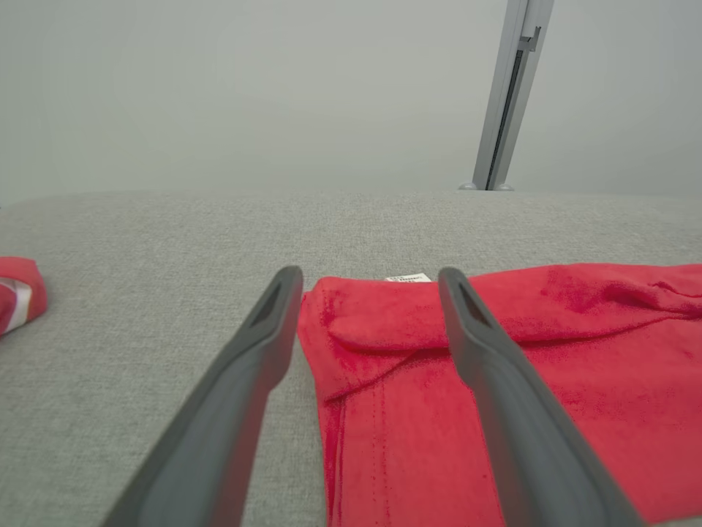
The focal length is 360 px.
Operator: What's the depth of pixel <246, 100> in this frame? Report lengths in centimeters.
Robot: 59.9 centimeters
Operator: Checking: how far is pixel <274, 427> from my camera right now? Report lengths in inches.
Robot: 6.3 inches
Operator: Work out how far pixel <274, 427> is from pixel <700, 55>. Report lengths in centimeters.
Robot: 79.8 centimeters
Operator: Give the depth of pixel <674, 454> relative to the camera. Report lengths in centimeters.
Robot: 13.4 centimeters
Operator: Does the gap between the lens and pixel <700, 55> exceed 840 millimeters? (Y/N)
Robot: N
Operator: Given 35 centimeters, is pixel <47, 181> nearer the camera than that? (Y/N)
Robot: N
